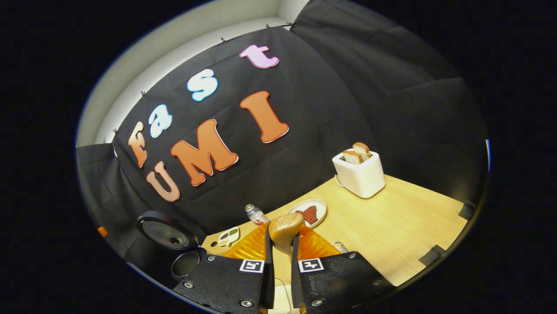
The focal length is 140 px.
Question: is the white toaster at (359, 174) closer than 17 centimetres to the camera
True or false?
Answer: false

